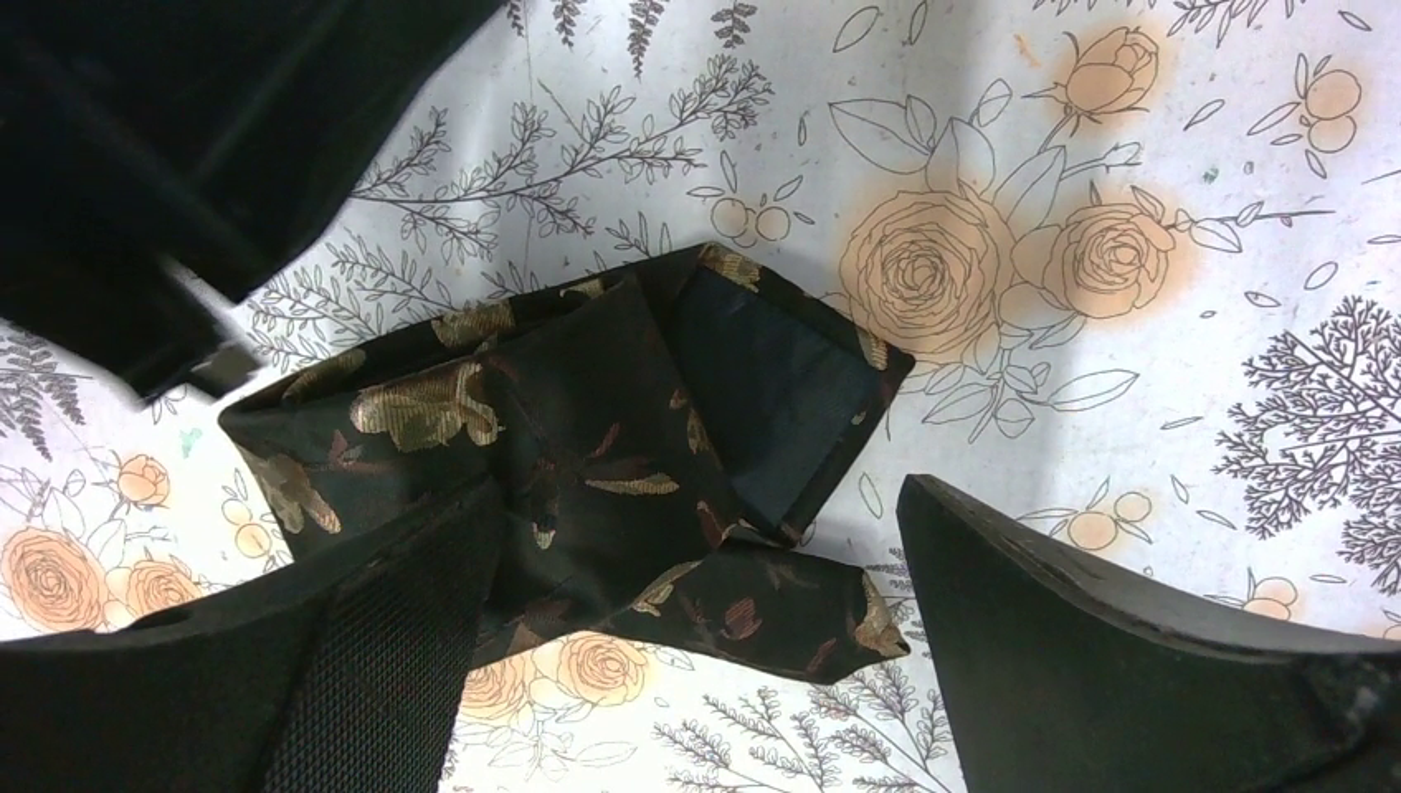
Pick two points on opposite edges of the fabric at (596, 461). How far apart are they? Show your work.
True size ≈ 13.5 cm
Edge pixels: (244, 457), (847, 464)
Size in pixels = √((847 - 244)² + (464 - 457)²) = 603 px
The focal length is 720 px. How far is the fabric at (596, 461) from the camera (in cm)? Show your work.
Distance from the camera = focal length · true size / size in pixels = 720 · 13.5 / 603 = 16.1 cm
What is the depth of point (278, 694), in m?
0.072
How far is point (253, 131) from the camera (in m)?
0.116
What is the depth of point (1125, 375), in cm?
16.8
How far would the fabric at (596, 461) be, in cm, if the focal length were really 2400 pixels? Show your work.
Distance from the camera = focal length · true size / size in pixels = 2400 · 13.5 / 603 = 53.7 cm
